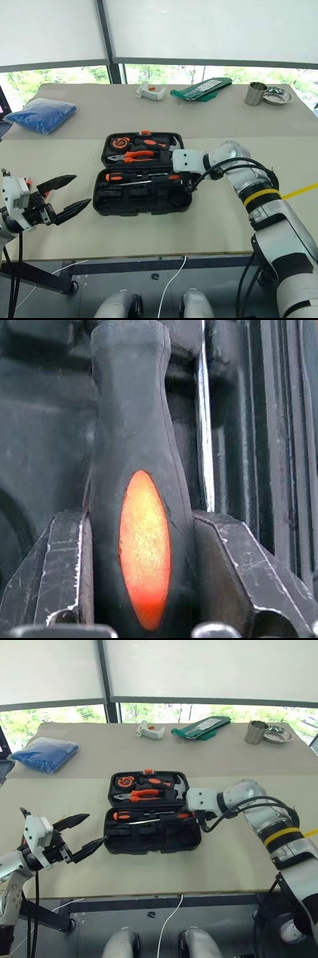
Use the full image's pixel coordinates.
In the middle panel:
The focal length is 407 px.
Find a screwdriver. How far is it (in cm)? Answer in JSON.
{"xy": [141, 523], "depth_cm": 8.1}
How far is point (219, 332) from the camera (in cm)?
13.2
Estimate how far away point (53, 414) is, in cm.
11.0
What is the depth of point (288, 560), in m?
0.126
